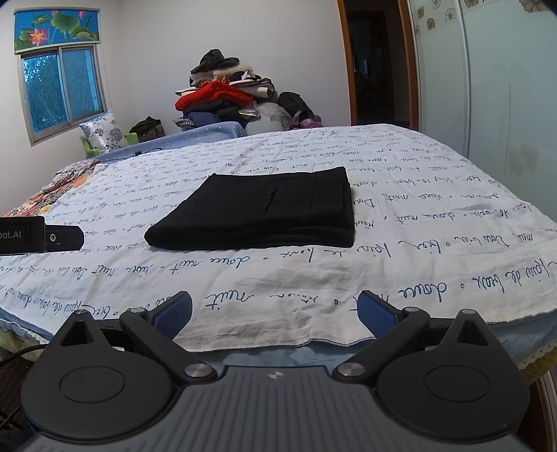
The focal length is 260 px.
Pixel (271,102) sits 93.2 in from the camera.
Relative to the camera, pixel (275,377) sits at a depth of 2.2 in.
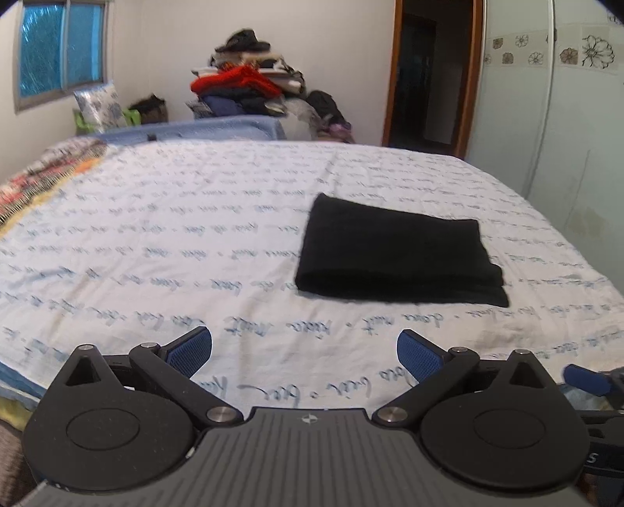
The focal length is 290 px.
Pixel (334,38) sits 82.8 in from the camera.
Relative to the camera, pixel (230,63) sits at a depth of 75.6 in.
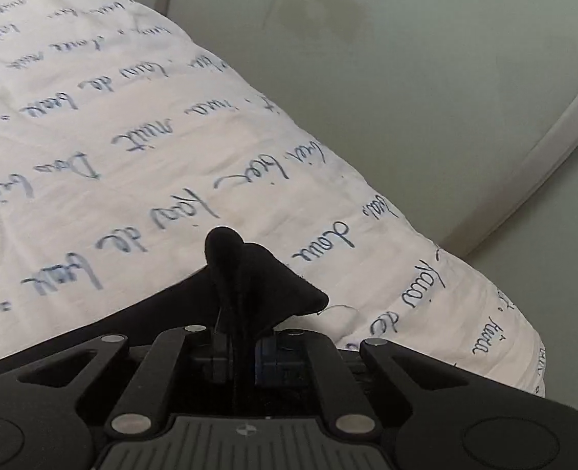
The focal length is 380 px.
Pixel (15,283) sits 6.0 in from the camera.
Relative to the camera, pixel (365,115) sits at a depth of 21.3 in.
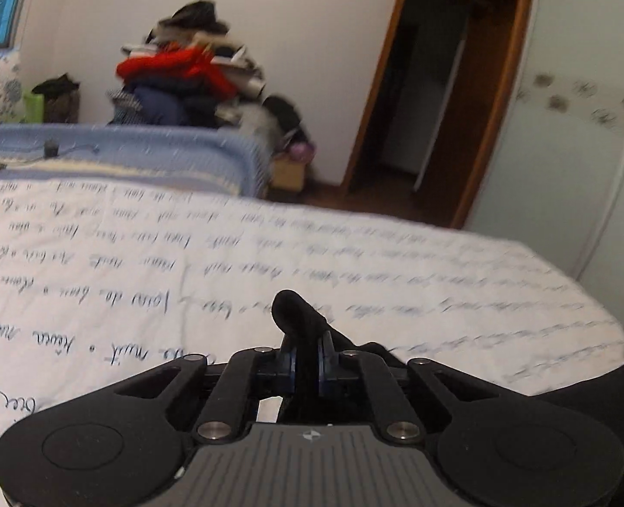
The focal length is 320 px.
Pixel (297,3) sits 71.6 in from the camera.
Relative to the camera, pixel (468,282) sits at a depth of 19.2 in.
